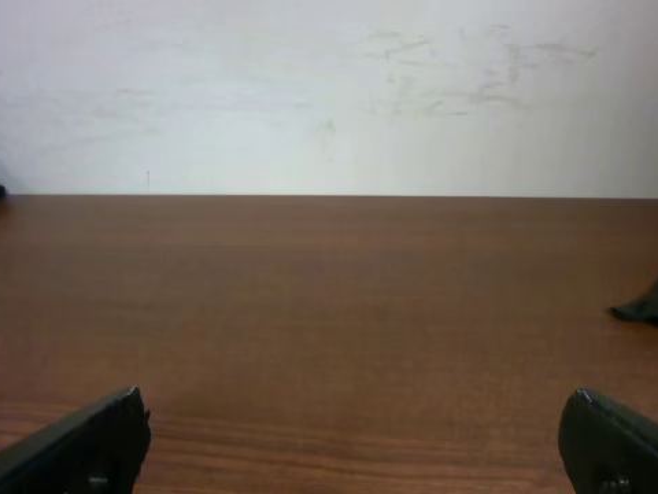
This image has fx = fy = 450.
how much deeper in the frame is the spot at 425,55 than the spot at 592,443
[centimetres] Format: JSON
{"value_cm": 45.5}
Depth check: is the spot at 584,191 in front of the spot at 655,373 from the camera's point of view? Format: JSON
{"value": false}
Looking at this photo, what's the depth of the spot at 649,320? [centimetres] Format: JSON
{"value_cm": 36.6}
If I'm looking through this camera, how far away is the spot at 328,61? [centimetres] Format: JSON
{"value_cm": 55.3}
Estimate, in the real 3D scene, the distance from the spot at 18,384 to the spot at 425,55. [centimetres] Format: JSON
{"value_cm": 52.5}
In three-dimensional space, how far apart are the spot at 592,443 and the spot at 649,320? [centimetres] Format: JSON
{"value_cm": 36.6}
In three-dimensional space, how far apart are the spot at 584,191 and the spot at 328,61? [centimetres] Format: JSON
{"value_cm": 38.6}
